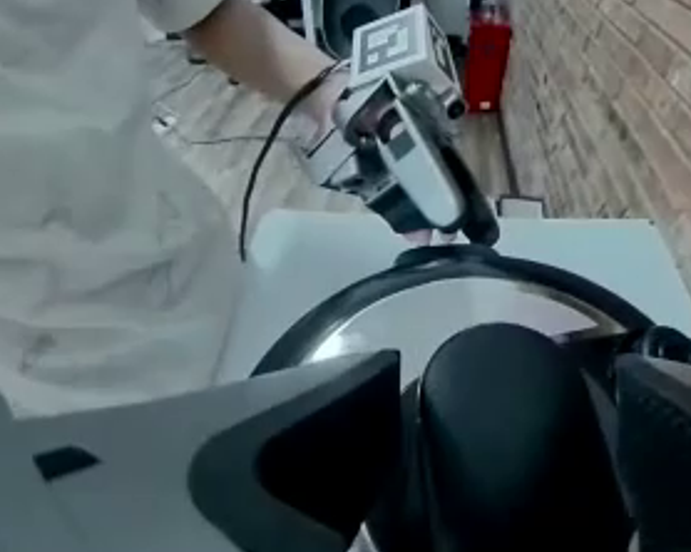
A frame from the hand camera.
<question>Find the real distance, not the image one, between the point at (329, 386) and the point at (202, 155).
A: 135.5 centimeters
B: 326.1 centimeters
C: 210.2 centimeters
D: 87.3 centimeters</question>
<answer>C</answer>
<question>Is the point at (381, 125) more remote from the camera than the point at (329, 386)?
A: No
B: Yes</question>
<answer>B</answer>
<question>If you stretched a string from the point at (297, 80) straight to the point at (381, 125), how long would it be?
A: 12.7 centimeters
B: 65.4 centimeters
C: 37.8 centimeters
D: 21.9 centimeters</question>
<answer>A</answer>
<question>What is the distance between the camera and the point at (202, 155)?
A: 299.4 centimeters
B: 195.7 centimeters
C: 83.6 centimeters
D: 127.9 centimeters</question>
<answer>B</answer>
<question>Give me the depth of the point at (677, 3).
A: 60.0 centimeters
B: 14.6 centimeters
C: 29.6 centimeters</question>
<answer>C</answer>
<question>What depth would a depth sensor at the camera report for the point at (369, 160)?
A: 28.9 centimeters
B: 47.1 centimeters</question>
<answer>A</answer>
